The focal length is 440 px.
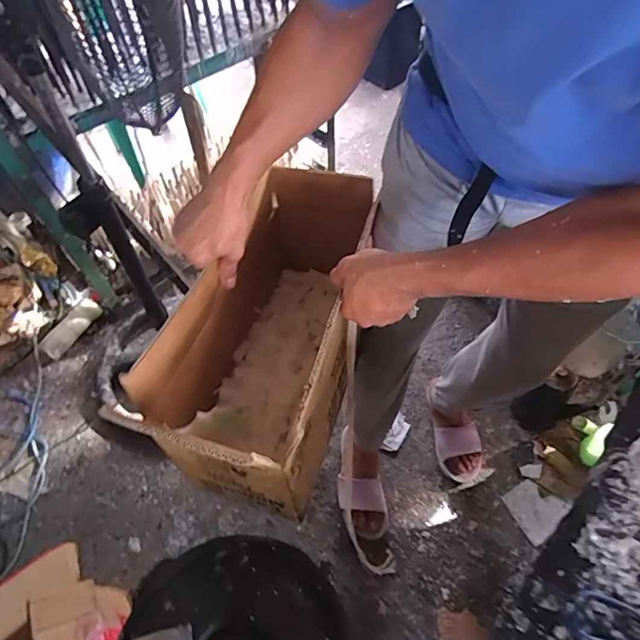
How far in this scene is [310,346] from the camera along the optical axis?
0.744 metres

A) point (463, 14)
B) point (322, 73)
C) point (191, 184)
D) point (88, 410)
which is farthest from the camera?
point (191, 184)

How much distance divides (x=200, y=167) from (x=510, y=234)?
1.103m

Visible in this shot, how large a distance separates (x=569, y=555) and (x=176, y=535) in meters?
0.899

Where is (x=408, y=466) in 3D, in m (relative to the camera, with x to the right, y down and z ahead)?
(0.217, 0.360, 1.074)

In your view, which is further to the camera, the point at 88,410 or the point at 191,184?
the point at 191,184

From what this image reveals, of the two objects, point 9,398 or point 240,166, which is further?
point 9,398

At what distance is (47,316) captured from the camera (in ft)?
4.454

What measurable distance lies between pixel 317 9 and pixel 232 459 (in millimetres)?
433

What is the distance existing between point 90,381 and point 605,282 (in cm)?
127.1

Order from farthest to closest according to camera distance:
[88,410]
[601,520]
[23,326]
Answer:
[23,326] → [88,410] → [601,520]

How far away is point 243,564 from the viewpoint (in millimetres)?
700

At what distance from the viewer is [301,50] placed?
44.3 cm

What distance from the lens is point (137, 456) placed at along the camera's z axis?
1.113 metres

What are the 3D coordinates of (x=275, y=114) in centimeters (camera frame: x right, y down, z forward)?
(-4.9, -22.7, 48.2)

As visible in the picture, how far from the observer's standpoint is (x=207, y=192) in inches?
20.66

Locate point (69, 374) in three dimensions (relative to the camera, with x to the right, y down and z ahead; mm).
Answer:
(-715, 156, 1250)

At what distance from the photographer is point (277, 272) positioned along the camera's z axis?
821 mm

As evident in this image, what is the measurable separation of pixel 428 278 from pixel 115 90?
3.096ft

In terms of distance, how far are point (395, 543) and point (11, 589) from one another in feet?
2.490

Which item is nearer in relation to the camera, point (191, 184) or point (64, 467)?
point (64, 467)

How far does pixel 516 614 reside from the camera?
35.1 centimetres

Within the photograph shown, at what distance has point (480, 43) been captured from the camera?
0.824ft
